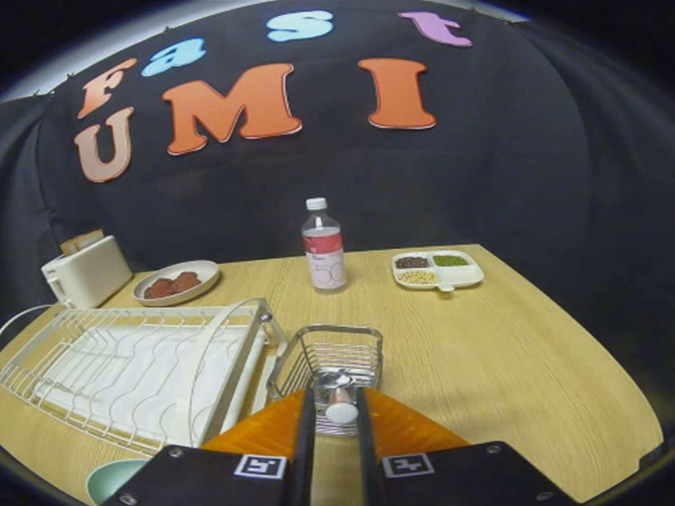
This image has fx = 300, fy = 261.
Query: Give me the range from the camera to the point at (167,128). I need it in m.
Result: Maybe 0.570 metres.
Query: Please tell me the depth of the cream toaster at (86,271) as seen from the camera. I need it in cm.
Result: Maybe 47.0 centimetres.
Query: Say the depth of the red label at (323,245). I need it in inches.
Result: Approximately 17.8 inches.
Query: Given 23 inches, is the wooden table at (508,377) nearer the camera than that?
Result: yes
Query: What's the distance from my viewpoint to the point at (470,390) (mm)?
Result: Estimated at 247 millimetres.
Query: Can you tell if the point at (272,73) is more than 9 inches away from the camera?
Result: yes
